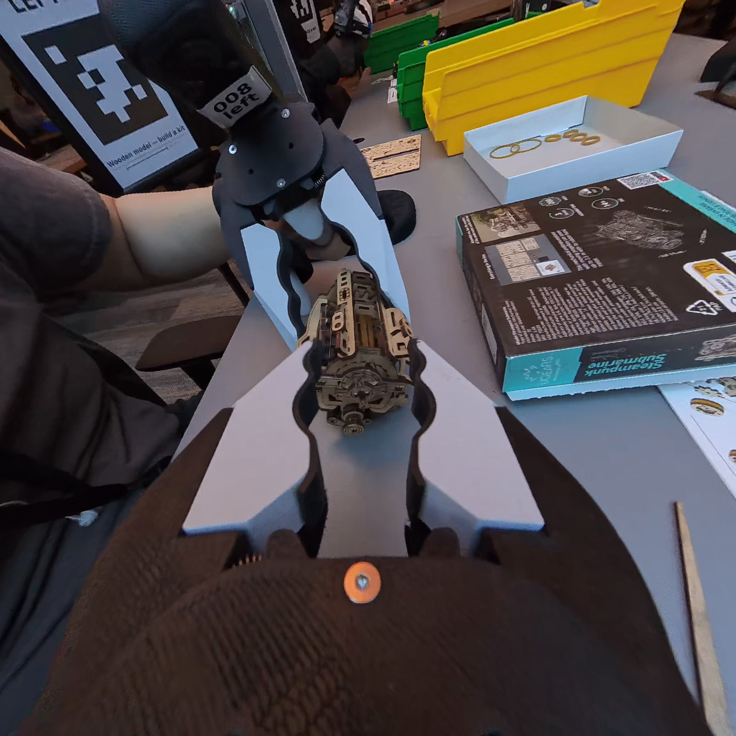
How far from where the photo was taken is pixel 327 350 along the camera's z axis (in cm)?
17.1

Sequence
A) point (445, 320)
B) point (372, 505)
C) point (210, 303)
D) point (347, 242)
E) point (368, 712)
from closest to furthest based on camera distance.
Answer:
point (368, 712) → point (372, 505) → point (347, 242) → point (445, 320) → point (210, 303)

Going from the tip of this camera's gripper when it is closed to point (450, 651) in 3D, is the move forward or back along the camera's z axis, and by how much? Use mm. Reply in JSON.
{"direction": "back", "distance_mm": 110}

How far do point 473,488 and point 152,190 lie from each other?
2.980 feet

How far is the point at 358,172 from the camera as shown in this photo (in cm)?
18.5

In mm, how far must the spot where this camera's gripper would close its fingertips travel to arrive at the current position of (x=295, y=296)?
75

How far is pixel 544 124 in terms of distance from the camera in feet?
1.442

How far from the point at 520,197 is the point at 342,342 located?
311mm

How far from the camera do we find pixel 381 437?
0.210 meters

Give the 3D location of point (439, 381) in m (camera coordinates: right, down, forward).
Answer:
(0.024, 0.004, 0.104)

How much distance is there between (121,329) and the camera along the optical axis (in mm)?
1855

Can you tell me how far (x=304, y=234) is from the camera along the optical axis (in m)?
0.224

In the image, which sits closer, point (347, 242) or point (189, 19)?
point (189, 19)

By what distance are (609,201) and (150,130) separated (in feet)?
2.764

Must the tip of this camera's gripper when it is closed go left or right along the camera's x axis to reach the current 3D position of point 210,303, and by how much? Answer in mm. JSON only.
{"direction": "left", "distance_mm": 925}

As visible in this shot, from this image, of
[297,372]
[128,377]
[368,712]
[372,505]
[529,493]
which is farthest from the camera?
[128,377]

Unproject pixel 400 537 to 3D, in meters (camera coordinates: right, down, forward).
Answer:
(0.018, 0.093, 0.170)

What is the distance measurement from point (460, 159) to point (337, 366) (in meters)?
0.469

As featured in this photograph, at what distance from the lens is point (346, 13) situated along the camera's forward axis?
0.790m

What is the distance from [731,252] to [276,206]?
280 mm

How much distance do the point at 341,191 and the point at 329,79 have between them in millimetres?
967

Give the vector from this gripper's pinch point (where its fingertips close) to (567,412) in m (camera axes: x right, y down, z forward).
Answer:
(0.125, 0.040, 0.037)

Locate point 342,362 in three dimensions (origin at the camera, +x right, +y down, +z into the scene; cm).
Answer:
(-1.3, -0.3, 16.2)

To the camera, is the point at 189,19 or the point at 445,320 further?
the point at 445,320

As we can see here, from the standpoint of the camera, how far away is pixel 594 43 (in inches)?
15.06

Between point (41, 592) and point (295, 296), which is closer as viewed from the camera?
point (295, 296)

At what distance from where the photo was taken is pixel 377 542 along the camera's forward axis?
171mm
